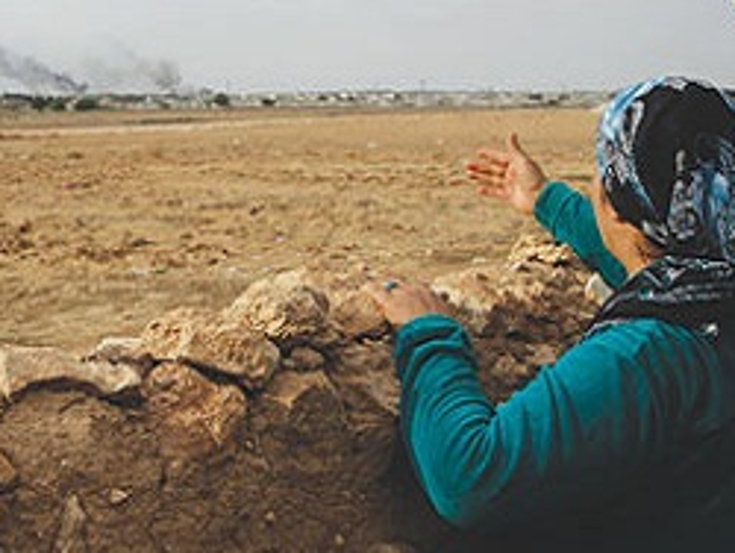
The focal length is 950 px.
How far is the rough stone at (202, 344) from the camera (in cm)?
179.4
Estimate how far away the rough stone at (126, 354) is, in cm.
178.0
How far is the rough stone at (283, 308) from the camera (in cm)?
188.4
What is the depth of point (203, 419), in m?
1.709
